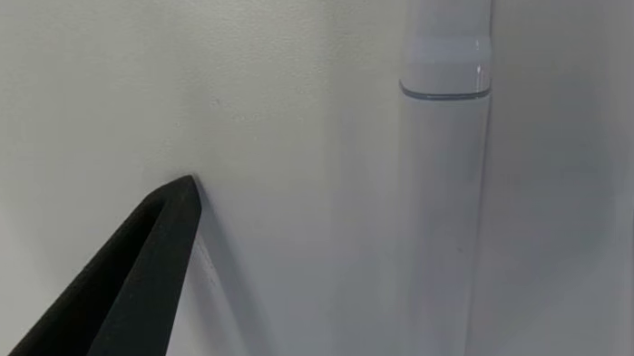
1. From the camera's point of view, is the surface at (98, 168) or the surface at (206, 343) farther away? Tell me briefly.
Looks like the surface at (206, 343).
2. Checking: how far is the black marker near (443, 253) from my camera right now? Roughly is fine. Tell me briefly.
That's 5 in.
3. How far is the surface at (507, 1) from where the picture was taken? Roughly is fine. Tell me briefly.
Estimated at 4 in.
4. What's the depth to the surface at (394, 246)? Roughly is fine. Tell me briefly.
The depth is 5 in.
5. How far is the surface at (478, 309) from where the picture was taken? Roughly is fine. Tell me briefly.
The depth is 5 in.
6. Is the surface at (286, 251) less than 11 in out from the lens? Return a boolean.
true
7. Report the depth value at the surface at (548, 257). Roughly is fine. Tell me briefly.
Depth: 5 in.
